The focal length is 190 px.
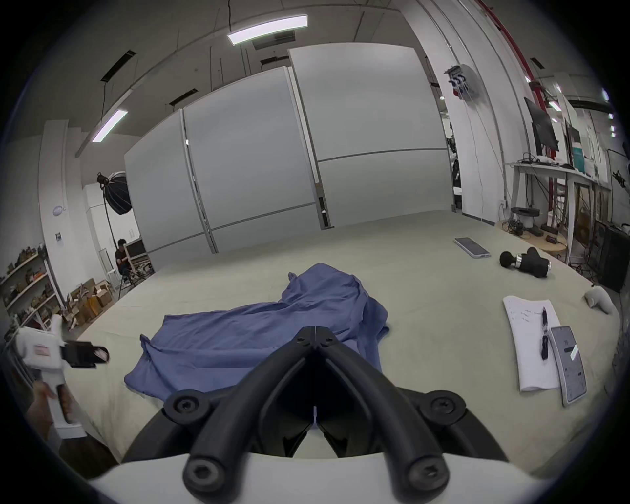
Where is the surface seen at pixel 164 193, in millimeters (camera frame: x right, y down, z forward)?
(-1433, -567, 1351)

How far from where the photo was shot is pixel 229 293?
0.573m

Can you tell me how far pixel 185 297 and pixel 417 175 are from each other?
5.688 ft

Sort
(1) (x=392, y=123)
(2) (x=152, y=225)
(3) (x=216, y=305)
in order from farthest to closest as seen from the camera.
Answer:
(2) (x=152, y=225) > (1) (x=392, y=123) > (3) (x=216, y=305)

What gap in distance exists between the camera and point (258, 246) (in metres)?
1.072

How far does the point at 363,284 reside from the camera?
0.467 metres

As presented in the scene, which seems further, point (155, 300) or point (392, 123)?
point (392, 123)

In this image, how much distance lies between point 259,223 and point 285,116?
34.88 inches

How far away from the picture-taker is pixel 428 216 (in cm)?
92.3

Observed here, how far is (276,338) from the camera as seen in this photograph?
0.354m

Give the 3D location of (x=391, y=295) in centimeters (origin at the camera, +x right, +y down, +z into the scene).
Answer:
(17.8, 9.8, 40.1)

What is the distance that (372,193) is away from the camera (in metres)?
1.379

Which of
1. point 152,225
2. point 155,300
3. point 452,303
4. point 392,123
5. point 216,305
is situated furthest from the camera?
point 152,225

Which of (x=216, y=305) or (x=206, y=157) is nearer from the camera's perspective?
(x=216, y=305)

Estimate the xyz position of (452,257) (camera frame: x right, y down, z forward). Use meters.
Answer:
(0.423, 0.014, 0.473)

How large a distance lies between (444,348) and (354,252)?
0.466 meters

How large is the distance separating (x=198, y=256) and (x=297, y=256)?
4.335 feet

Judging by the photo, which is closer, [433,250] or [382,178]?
[433,250]

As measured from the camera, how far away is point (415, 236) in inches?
27.11

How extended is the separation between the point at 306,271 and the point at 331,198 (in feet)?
3.135

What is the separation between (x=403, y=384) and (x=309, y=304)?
274 millimetres

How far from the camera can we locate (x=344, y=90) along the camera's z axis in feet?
3.590

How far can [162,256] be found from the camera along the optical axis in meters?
1.572
